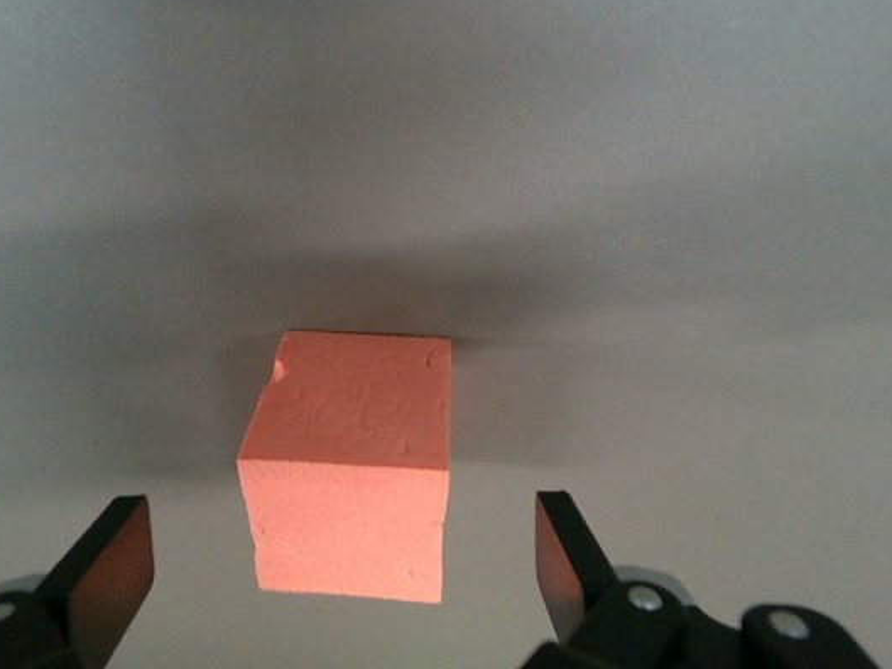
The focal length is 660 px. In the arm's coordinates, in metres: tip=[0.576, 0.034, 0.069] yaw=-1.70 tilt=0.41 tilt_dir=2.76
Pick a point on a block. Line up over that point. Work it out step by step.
Block: at (347, 463)
Going straight down, the gripper lands at: (380, 321)
Gap right in the image ~ -0.004 m
Gap up in the image ~ -0.010 m
Image right, in the arm's axes = (cos(yaw), sin(yaw)) = (cos(-1.70), sin(-1.70)) = (-0.129, -0.992)
Image up, in the arm's axes = (-sin(yaw), cos(yaw)) = (0.992, -0.129)
Move = gap right * image right + gap up * image up = -0.004 * (-0.129, -0.992) + (-0.010) * (0.992, -0.129) = (-0.009, 0.005) m
Goal = tip + move = (0.576, 0.034) + (-0.009, 0.005) = (0.567, 0.039) m
Distance to move = sqrt((-0.009)**2 + 0.005**2) = 0.010 m
Lined up already (within 0.02 m)? 0.010 < 0.02, so yes
